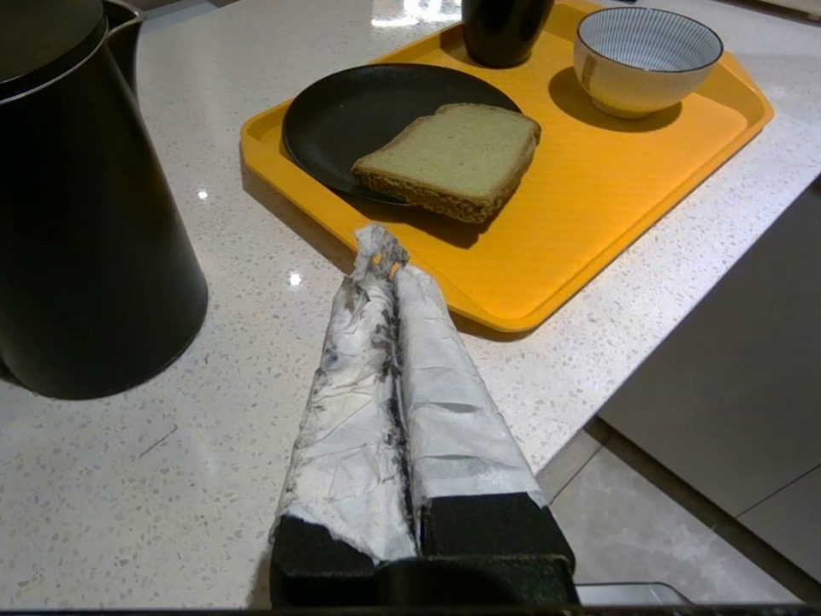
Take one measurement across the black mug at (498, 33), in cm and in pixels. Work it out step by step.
Real span: about 7.1 cm
Endpoints: (463, 33), (539, 33)
Span in the image = 539 - 463 = 76 px
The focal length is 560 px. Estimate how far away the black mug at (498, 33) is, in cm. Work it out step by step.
Depth = focal length * real span / span in the image = 560 * 7.1 / 76 = 52.3 cm
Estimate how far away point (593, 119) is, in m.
0.492
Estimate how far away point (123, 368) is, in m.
0.315
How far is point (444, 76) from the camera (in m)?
0.510
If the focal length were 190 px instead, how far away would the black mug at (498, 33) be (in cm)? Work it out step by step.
Depth = focal length * real span / span in the image = 190 * 7.1 / 76 = 17.8 cm
